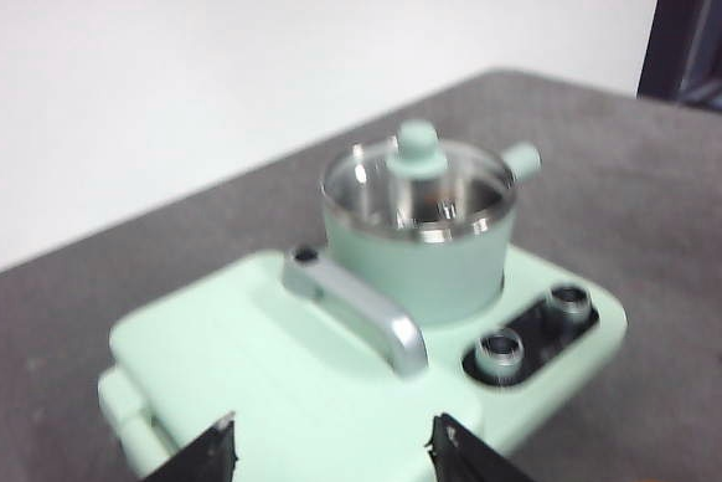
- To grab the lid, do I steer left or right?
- For the lid, it's right.
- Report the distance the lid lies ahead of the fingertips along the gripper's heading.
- 0.342 meters forward.
